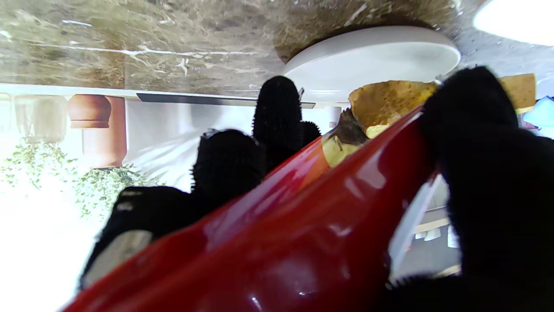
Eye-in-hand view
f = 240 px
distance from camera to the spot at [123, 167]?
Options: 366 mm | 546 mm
546 mm

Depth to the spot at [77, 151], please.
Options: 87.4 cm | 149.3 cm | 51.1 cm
51.1 cm

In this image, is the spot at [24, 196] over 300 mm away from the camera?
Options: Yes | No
Yes

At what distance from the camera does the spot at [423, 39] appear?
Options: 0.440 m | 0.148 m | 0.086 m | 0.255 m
0.255 m

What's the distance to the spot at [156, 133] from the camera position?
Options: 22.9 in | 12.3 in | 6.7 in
22.9 in

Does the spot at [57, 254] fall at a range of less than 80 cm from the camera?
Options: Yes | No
Yes

